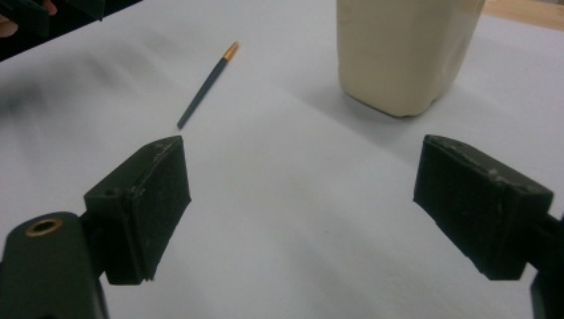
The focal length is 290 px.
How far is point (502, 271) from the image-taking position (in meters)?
0.075

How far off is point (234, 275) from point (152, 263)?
0.108m

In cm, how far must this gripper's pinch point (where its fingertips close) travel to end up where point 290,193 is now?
9.4

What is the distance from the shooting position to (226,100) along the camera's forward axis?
288 mm

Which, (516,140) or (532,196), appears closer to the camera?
(532,196)

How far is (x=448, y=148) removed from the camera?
0.285 feet

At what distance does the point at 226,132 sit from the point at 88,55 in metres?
0.309

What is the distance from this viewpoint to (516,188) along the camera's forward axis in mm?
68

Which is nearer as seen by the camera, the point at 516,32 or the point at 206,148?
the point at 206,148

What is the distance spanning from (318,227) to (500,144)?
145mm

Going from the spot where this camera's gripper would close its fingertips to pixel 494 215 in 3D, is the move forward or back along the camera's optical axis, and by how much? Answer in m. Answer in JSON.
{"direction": "back", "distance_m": 0.040}

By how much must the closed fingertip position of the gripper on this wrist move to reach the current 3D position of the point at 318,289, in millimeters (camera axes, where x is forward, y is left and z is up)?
(49, -12, -64)

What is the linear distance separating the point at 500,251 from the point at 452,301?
0.091 meters

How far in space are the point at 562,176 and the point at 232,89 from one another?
0.880 ft

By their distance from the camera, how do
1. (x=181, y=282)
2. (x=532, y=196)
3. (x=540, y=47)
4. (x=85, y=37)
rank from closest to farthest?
(x=532, y=196)
(x=181, y=282)
(x=540, y=47)
(x=85, y=37)

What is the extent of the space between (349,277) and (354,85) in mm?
152

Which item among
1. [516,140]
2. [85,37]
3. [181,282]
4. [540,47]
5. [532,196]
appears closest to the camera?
[532,196]

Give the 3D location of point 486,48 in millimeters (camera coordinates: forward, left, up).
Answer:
(278, -199, 109)

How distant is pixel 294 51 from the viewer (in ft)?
1.062

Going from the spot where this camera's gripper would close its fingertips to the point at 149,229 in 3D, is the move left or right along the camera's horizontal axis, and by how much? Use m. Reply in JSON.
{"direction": "left", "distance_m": 0.043}

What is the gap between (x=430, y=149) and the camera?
93 millimetres

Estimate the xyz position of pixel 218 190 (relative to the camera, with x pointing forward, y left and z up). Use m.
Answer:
(0.218, 0.047, -0.023)

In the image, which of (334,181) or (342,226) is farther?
(334,181)

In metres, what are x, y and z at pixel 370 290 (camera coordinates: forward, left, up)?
(0.156, -0.049, -0.070)

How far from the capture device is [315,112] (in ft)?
0.834

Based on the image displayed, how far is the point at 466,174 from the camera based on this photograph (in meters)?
0.080

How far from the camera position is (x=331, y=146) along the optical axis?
226 mm
